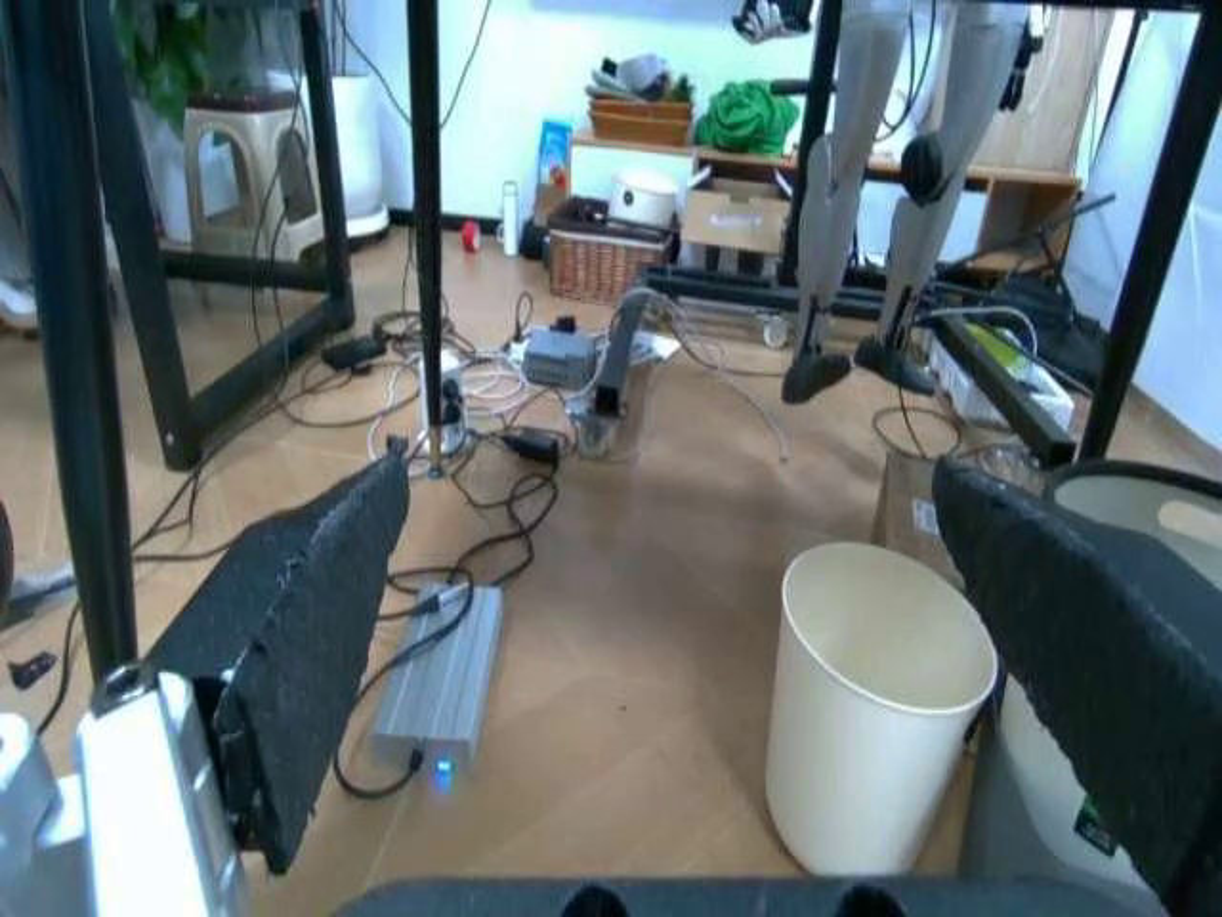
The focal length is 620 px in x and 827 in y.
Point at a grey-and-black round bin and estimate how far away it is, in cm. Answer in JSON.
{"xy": [1146, 509], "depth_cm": 58.5}
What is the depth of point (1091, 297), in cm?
206.7
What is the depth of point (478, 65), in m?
2.63
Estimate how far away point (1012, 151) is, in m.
2.16
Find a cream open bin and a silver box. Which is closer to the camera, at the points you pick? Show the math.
Cream open bin: at (867, 715), depth ≈ 61.1 cm
Silver box: at (440, 669), depth ≈ 89.6 cm
Compare the depths: 61.1 < 89.6
Answer: cream open bin
